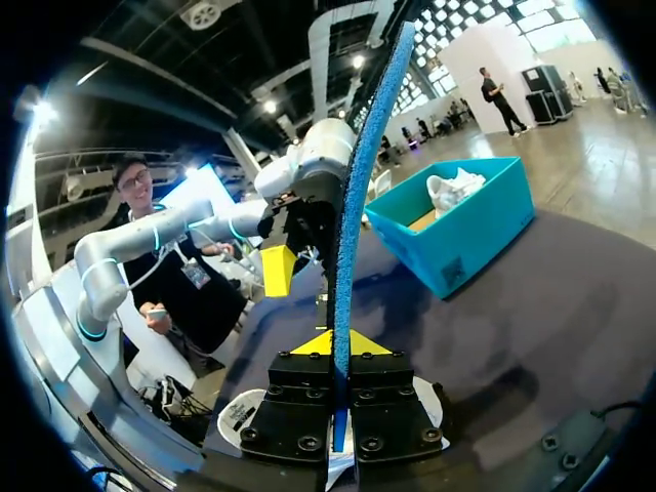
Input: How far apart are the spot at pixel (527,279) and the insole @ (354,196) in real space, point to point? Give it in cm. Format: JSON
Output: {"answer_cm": 35.4}
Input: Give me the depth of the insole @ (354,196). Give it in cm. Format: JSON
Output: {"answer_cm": 6.8}
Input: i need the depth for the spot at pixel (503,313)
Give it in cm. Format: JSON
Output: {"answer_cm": 24.4}
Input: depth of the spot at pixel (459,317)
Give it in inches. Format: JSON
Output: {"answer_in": 11.7}
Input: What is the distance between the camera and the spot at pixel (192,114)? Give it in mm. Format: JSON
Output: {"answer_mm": 3649}
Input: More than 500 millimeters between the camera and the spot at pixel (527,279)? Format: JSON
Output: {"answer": false}
